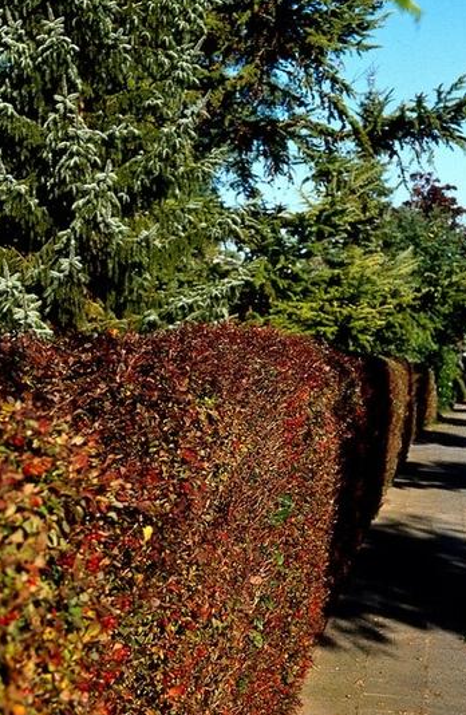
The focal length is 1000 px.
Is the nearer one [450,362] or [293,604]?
[293,604]

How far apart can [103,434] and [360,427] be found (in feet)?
19.0

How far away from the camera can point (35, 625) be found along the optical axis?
166 cm

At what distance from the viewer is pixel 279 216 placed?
42.6ft

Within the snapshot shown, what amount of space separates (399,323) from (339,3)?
4.44 meters

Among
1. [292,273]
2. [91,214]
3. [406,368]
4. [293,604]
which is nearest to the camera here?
[293,604]

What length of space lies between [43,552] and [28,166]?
945cm

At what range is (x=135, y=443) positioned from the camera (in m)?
2.69

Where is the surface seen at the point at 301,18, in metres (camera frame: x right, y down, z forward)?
(0.90, -4.42, 13.02)

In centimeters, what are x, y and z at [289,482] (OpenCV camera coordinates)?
(27, 59, 473)

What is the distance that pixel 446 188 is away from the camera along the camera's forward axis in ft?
147

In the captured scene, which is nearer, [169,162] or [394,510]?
[169,162]

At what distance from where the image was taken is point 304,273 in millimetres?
12667

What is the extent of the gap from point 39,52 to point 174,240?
2532 mm

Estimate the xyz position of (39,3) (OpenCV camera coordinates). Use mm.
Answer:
(-2003, -3665, 10354)

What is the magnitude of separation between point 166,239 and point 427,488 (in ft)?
22.1

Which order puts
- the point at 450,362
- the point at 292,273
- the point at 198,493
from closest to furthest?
the point at 198,493
the point at 292,273
the point at 450,362

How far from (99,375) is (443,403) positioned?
34.6 m

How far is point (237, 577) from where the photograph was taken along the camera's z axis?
3592 mm

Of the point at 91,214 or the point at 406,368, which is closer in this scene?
the point at 91,214

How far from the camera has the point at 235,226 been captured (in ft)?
38.2

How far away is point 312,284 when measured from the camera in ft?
41.8

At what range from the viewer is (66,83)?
406 inches
